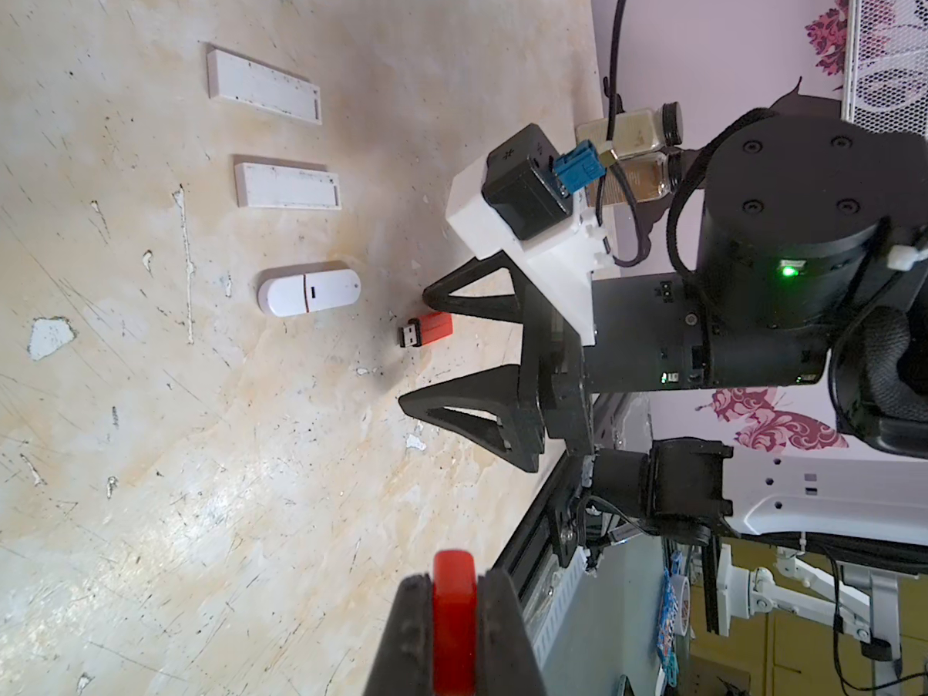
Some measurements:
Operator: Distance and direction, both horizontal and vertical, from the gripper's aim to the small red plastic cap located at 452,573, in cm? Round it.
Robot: 0 cm right / 1 cm up.
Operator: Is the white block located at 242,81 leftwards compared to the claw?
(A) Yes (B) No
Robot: (A) Yes
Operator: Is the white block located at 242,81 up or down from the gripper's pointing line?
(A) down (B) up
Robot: (B) up
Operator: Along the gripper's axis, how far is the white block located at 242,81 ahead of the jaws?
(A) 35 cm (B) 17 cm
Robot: (B) 17 cm
